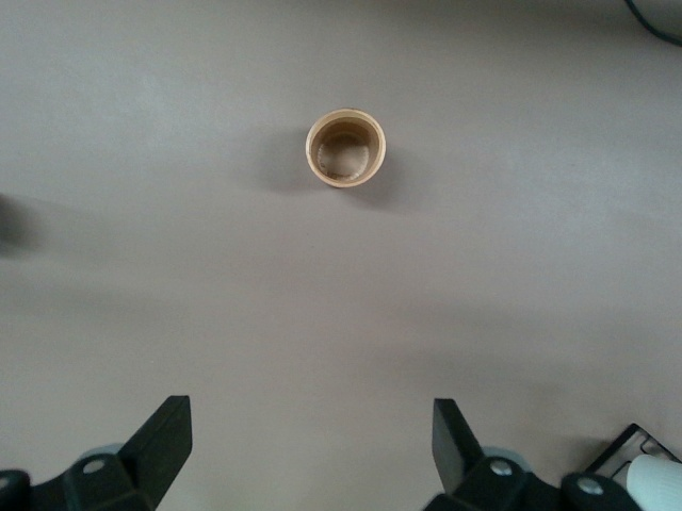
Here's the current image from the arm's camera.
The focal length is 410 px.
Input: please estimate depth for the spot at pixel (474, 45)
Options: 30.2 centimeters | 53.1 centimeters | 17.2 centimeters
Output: 53.1 centimeters
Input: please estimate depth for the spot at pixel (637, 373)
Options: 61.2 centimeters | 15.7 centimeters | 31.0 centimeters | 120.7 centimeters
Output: 61.2 centimeters
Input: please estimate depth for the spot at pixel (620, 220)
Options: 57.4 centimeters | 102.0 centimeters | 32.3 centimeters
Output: 57.4 centimeters
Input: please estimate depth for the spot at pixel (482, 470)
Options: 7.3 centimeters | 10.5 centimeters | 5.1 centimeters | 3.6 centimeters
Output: 10.5 centimeters
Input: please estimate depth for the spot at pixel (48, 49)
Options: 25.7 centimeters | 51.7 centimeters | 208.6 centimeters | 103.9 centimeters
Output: 51.7 centimeters
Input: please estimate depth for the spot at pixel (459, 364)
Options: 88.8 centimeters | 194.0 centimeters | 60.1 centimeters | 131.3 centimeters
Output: 60.1 centimeters
